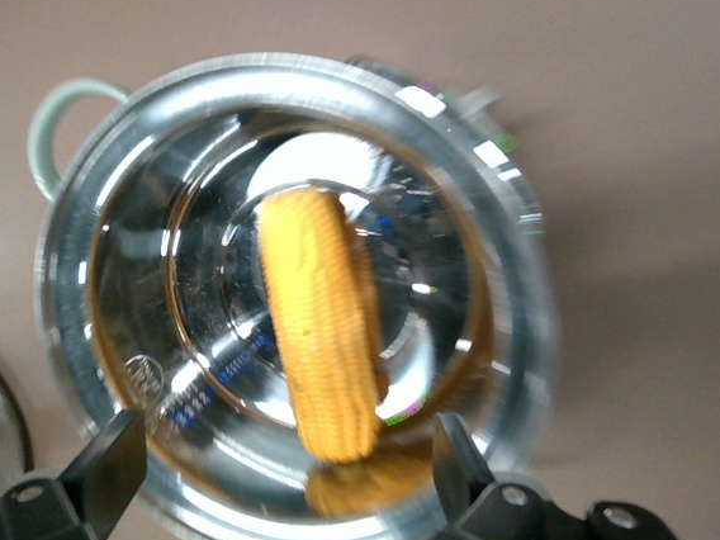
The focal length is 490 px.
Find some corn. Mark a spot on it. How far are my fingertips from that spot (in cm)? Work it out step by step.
Where the fingertips would meet: pixel (294, 425), depth ≈ 16.4 cm
Corn: pixel (321, 295), depth ≈ 22.4 cm
Forward = object depth - fingertip depth = 22.4 - 16.4 = 6.0 cm
Right of the fingertips ≈ 0.8 cm
Down from the fingertips ≈ -3.7 cm
Total distance = sqrt(forward^2 + right^2 + down^2) = sqrt(6.0^2 + 0.8^2 + (-3.7)^2) = 7.1 cm
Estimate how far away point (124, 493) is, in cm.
13.4
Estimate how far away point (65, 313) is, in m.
0.259
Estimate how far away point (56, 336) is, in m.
0.260
